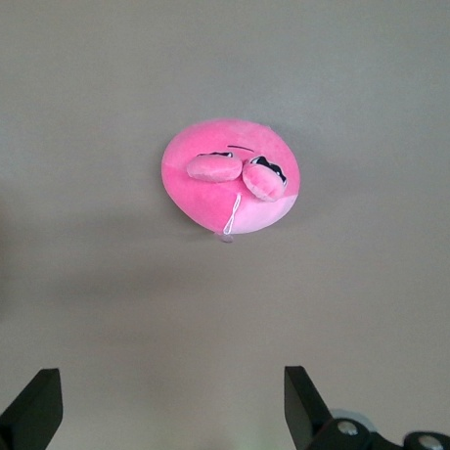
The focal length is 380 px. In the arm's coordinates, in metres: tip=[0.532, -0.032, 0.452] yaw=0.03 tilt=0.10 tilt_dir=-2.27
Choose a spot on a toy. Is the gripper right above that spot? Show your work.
Toy: at (229, 171)
Where the gripper would land: (206, 220)
Offset right in the image ≈ 0.032 m
Offset up in the image ≈ 0.081 m
Image right, in the arm's axes = (cos(yaw), sin(yaw)) = (cos(0.03), sin(0.03)) = (1.000, 0.030)
Image up, in the arm's axes = (-sin(yaw), cos(yaw)) = (-0.030, 1.000)
Move = offset right · image right + offset up · image up = 0.032 · (1.000, 0.030) + 0.081 · (-0.030, 1.000) = (0.030, 0.082) m
New position = tip + move = (0.532, -0.032) + (0.030, 0.082) = (0.562, 0.050) m
Length of the move = √(0.030² + 0.082²) = 0.087 m
Lined up (within 0.02 m)? 0.087 ≥ 0.02, so no
